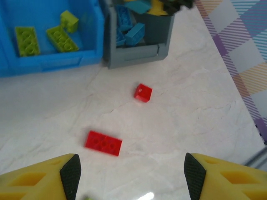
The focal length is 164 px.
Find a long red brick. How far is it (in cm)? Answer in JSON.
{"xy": [103, 142], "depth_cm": 29.8}
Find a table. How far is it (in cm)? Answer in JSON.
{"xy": [200, 117], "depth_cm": 43.9}
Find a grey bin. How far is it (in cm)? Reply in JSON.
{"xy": [133, 56], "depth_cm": 34.8}
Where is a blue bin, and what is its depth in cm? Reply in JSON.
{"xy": [41, 63], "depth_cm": 26.7}
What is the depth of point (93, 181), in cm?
29.0
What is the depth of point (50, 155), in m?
0.277
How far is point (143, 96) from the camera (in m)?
0.362
